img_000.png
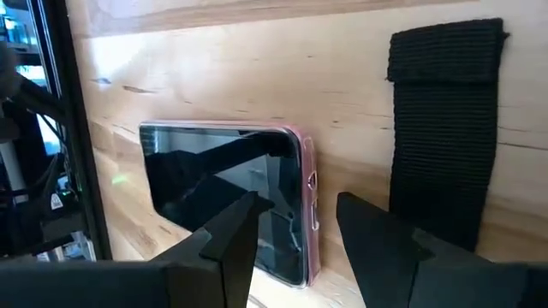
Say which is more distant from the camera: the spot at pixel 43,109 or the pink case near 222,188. the spot at pixel 43,109
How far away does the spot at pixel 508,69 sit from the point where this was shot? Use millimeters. roughly 69 millimeters
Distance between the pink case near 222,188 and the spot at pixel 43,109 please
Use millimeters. roughly 296 millimeters
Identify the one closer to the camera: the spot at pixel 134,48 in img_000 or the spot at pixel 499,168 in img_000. the spot at pixel 499,168 in img_000
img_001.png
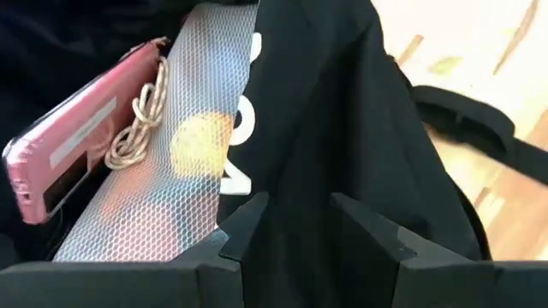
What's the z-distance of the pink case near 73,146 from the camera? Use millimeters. roughly 176 millimeters
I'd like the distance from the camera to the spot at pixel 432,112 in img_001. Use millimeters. roughly 233 millimeters
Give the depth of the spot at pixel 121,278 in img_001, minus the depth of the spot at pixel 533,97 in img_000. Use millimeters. -32 millimeters
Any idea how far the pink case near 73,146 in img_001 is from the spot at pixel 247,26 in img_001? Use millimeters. roughly 152 millimeters
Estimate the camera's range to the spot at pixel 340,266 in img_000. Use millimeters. roughly 118 millimeters
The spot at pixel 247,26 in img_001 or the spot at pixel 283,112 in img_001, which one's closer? the spot at pixel 283,112 in img_001
